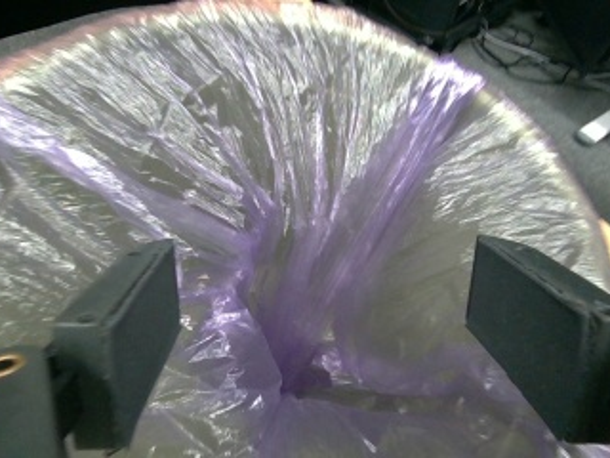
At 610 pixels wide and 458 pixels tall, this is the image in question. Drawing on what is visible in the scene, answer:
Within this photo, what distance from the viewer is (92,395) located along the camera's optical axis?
0.209 feet

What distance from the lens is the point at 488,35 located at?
1.764 metres

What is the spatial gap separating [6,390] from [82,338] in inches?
0.44

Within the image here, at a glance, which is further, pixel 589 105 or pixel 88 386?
pixel 589 105

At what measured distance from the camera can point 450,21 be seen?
1549mm

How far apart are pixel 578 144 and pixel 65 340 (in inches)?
68.41

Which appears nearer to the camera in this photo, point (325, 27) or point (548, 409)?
point (548, 409)

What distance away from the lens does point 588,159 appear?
1.429 meters

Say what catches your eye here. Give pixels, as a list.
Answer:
- bag [304, 287]

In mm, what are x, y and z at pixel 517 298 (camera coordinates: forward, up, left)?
(85, -14, -42)

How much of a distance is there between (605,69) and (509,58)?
0.349 metres

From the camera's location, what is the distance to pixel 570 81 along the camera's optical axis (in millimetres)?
1663

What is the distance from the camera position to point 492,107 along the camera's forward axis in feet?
0.546

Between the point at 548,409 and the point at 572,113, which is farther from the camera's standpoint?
the point at 572,113

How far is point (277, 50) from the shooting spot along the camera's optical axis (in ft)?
0.604

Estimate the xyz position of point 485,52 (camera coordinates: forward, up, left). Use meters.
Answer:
(1.713, 0.719, -0.732)

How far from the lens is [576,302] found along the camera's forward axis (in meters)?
0.071
